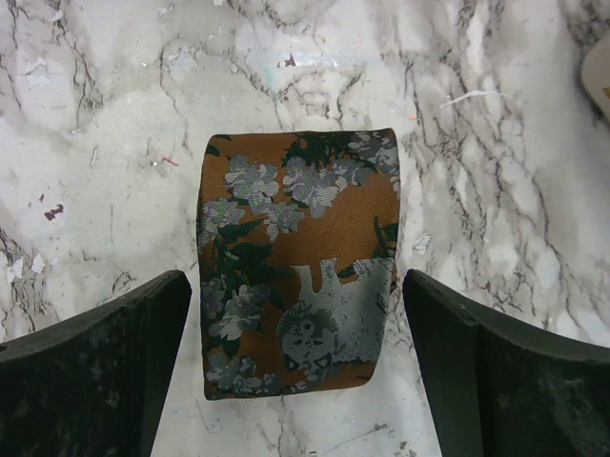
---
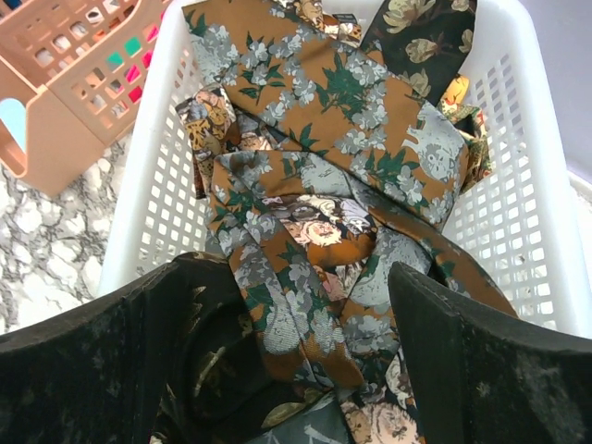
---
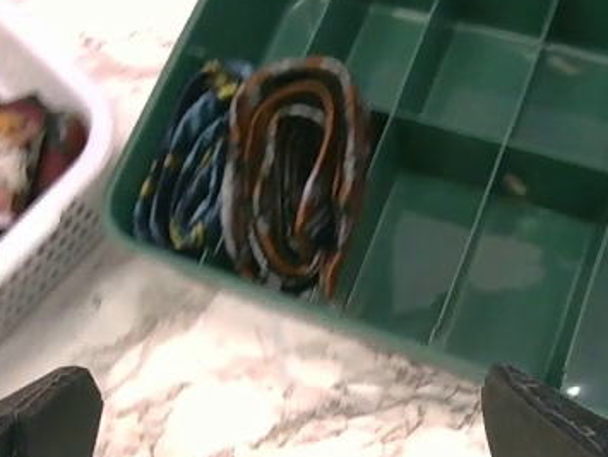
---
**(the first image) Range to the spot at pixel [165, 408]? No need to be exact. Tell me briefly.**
About 185 millimetres.

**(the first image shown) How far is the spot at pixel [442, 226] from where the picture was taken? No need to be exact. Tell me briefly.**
Depth: 196 millimetres.

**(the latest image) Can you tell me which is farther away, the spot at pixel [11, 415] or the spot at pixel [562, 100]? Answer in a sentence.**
It would be the spot at pixel [562, 100].

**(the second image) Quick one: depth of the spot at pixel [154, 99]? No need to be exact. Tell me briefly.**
Estimated at 239 millimetres.

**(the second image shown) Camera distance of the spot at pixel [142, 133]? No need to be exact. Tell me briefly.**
Roughly 230 millimetres from the viewpoint.

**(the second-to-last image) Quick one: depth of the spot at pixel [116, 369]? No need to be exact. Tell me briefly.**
Looks like 93 millimetres.

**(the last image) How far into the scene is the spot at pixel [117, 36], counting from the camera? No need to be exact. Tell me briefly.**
About 496 millimetres.

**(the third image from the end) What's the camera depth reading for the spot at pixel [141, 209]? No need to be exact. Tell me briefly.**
Looks like 183 millimetres.

